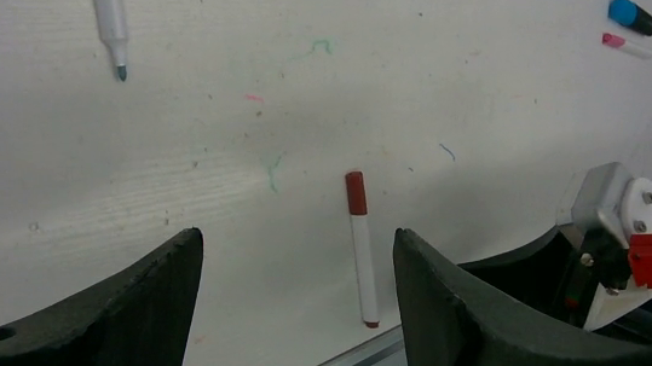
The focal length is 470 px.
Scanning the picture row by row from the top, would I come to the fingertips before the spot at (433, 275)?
Yes.
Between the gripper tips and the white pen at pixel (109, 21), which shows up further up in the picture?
The white pen at pixel (109, 21).
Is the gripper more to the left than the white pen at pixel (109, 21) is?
No.
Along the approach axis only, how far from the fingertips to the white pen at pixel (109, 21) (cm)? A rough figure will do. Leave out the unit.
13
